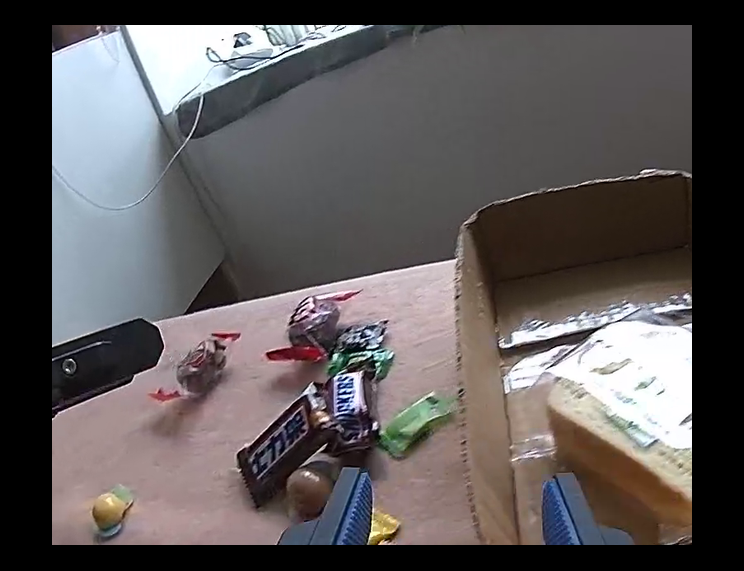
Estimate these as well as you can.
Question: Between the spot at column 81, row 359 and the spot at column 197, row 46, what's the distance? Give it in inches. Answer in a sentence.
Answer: The 3D distance between the spot at column 81, row 359 and the spot at column 197, row 46 comes to 41 in.

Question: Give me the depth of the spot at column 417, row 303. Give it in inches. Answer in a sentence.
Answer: The range from the camera to the spot at column 417, row 303 is 15 in.

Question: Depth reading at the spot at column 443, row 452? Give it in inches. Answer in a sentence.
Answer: The spot at column 443, row 452 is at a depth of 10 in.

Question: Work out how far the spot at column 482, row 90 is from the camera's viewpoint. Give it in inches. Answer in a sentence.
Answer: Measured from the camera, the spot at column 482, row 90 is 29 in away.

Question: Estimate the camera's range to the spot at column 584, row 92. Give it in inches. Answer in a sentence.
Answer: Relative to the camera, the spot at column 584, row 92 sits at a depth of 27 in.

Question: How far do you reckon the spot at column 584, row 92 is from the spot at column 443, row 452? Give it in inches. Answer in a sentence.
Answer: The Euclidean distance from the spot at column 584, row 92 to the spot at column 443, row 452 measures 26 in.

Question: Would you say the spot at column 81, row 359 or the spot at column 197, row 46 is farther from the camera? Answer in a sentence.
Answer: Between the spot at column 81, row 359 and the spot at column 197, row 46, the more distant from the lens is the spot at column 197, row 46.

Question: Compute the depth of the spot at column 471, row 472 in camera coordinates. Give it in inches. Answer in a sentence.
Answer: The camera sees the spot at column 471, row 472 at a depth of 7 in.

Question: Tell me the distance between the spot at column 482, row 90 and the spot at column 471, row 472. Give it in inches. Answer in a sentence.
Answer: The straight-line distance between the spot at column 482, row 90 and the spot at column 471, row 472 is 27 in.

